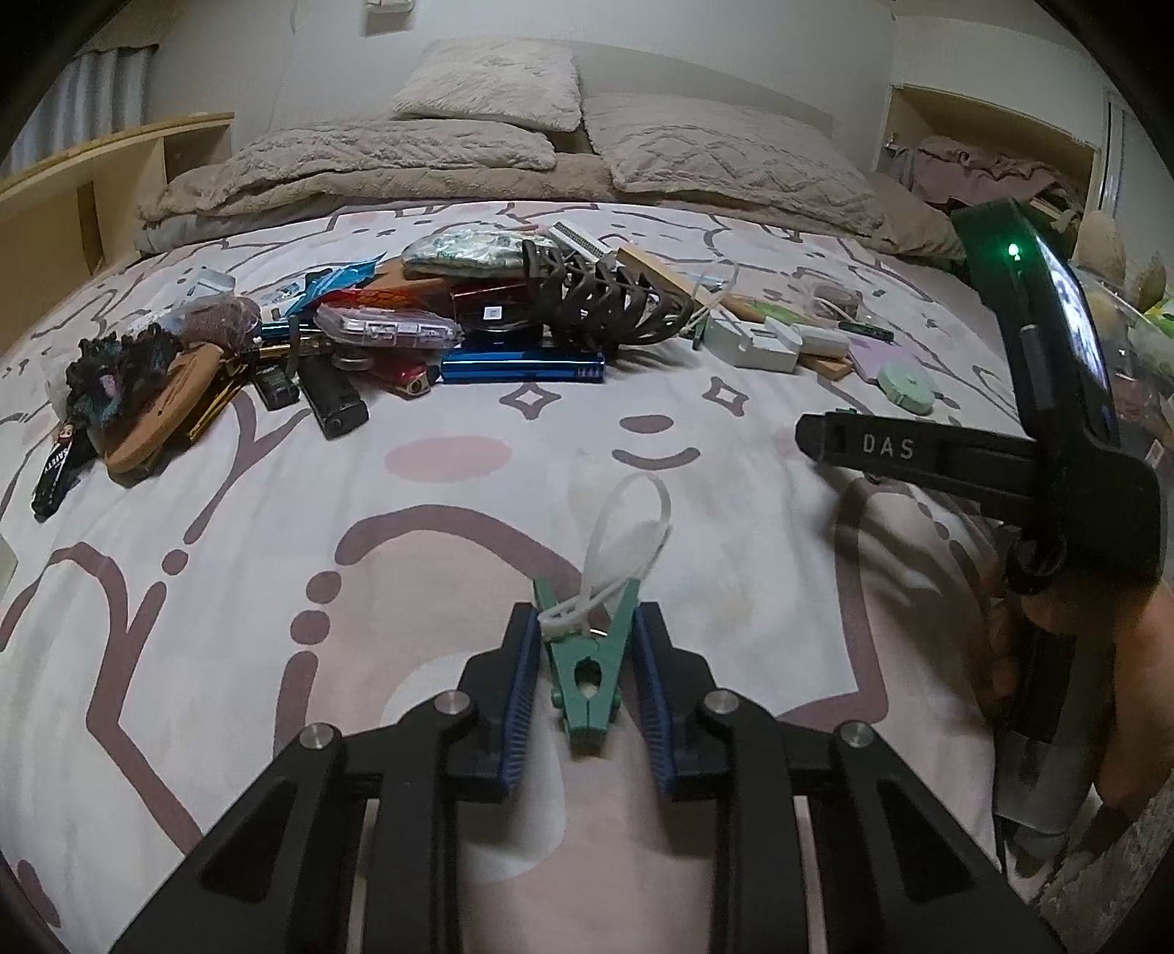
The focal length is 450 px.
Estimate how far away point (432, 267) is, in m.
0.240
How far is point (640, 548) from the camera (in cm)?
14.5
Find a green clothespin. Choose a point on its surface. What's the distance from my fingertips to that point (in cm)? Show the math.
Where the fingertips would meet: pixel (581, 621), depth: about 13.1 cm
Green clothespin: pixel (585, 664), depth: about 11.0 cm
Ahead = object depth - fingertip depth = 11.0 - 13.1 = -2.1 cm
Right of the fingertips: about 0.1 cm
Down from the fingertips: about 0.6 cm
Straight-line distance = sqrt(ahead^2 + right^2 + down^2) = sqrt((-2.1)^2 + 0.1^2 + 0.6^2) = 2.2 cm
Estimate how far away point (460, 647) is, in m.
0.116
